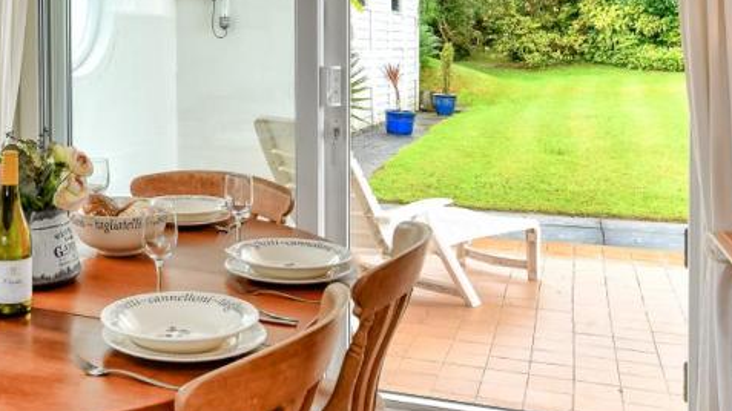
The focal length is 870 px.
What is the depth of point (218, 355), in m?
1.414
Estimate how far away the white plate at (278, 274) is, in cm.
186.0
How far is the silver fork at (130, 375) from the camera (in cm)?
135.7
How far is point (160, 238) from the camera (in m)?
1.699
